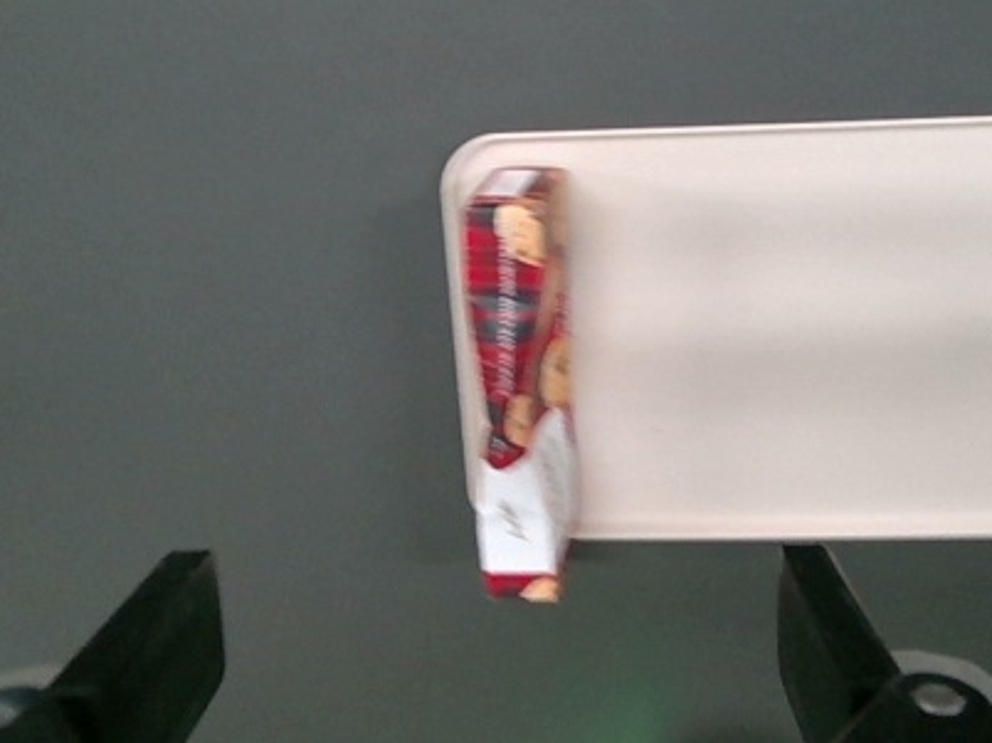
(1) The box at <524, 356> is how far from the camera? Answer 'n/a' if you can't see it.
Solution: 19.6 inches from the camera.
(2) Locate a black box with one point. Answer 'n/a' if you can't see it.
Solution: n/a
